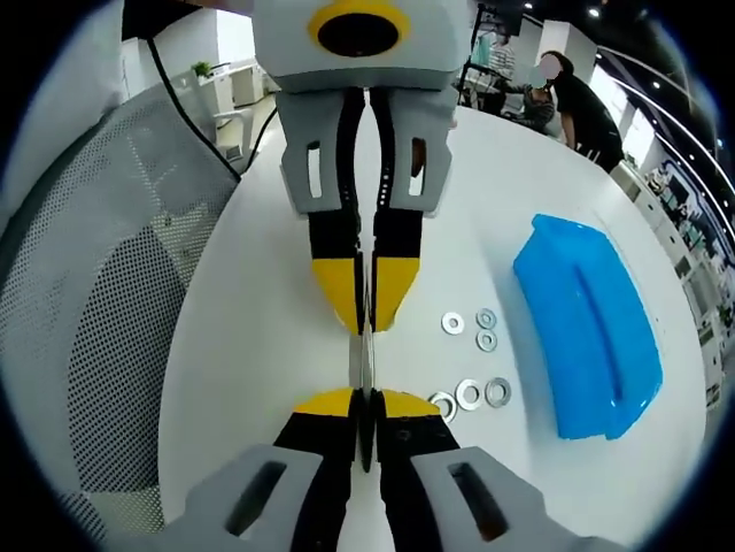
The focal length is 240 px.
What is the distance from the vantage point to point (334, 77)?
69 millimetres

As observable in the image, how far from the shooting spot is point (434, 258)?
18.0 cm

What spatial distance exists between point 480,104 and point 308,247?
2.391 m

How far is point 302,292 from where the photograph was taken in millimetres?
154

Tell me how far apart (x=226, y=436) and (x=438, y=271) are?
0.176m

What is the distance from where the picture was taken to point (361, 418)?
0.112m

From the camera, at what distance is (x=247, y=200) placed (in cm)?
20.6

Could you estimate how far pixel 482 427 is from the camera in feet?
0.363

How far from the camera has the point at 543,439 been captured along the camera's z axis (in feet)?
0.333

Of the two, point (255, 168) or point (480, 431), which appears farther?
point (255, 168)

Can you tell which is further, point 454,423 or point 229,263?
point 229,263

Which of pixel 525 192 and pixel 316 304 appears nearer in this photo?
pixel 316 304

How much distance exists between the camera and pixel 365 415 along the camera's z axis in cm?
11.2

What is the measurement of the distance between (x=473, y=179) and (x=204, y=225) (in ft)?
1.006

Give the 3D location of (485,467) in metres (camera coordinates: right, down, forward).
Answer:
(0.031, 0.050, 0.045)

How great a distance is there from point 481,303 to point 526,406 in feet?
0.266

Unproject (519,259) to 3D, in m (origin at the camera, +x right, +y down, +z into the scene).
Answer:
(0.123, -0.017, 0.171)

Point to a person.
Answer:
[580,109]
